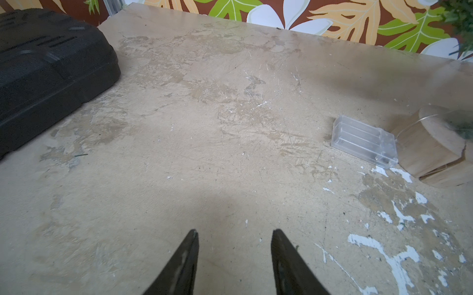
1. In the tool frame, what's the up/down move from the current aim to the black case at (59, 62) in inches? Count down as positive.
-3.3
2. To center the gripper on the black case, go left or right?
left
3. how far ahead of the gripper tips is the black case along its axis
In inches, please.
5.6
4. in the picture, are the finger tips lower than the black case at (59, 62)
yes
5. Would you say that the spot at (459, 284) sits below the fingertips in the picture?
yes
